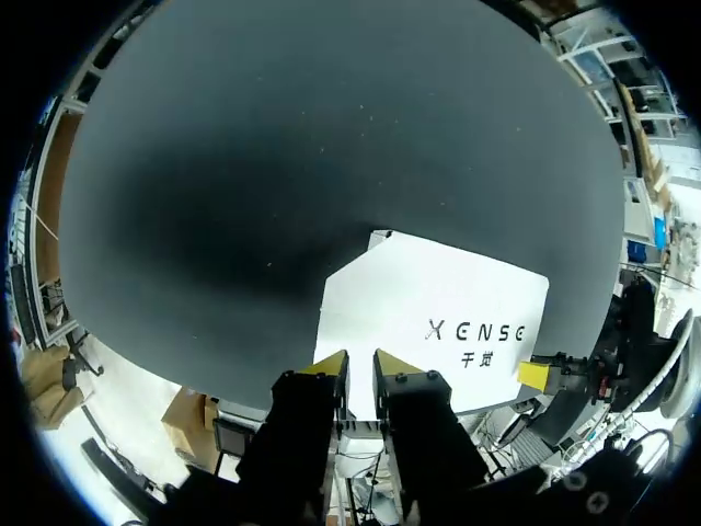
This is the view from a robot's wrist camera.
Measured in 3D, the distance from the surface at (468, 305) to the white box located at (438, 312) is 29 mm.
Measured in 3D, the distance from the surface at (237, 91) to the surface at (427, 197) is 210 mm.
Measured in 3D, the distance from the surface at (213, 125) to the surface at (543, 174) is 380 mm.
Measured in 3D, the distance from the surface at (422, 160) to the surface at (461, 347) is 168 mm.
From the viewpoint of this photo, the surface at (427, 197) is 194 mm away.
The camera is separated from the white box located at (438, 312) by 168 mm.
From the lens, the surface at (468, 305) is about 174 mm away.
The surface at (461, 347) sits 175 mm from the camera.
